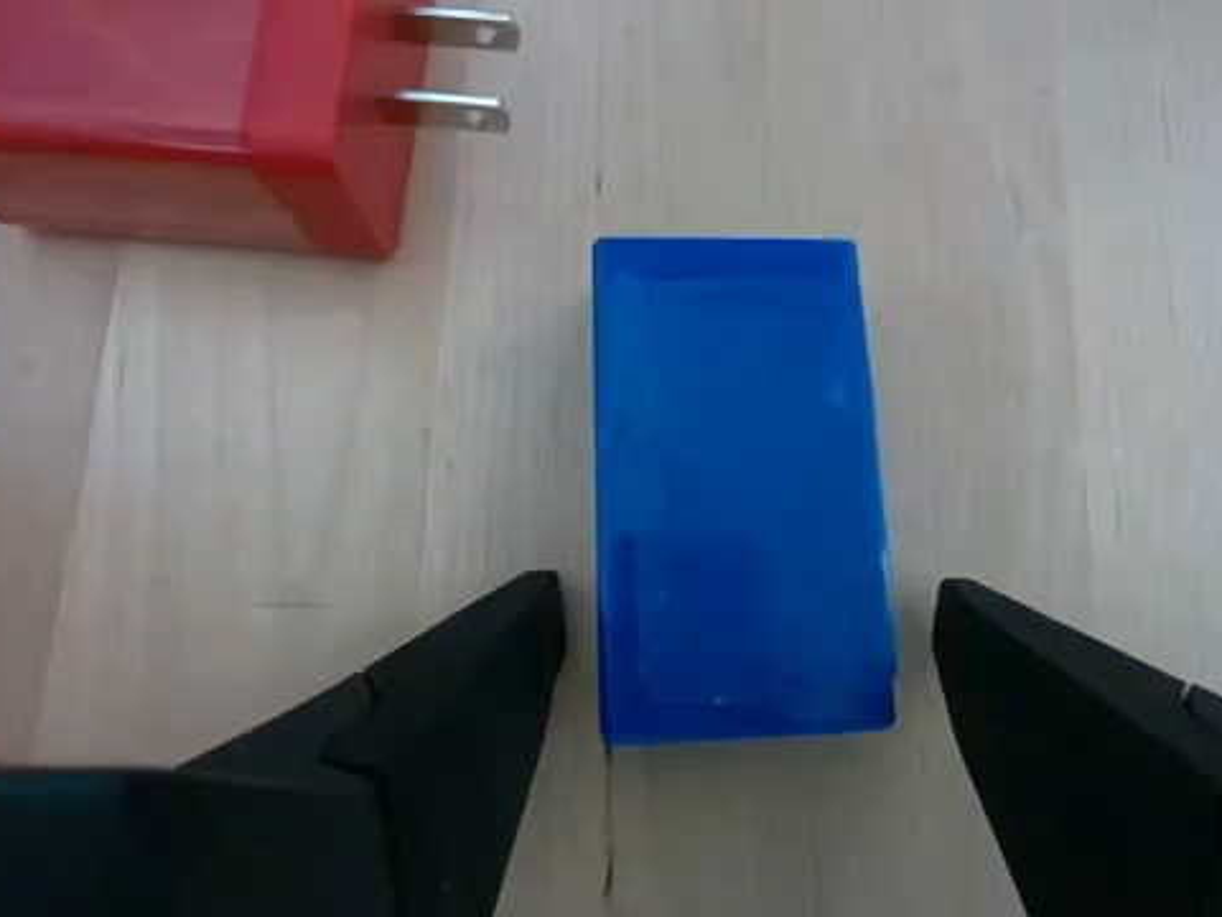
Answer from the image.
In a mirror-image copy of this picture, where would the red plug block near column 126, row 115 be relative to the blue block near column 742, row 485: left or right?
right

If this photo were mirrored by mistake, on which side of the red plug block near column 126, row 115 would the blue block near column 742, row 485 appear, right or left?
left

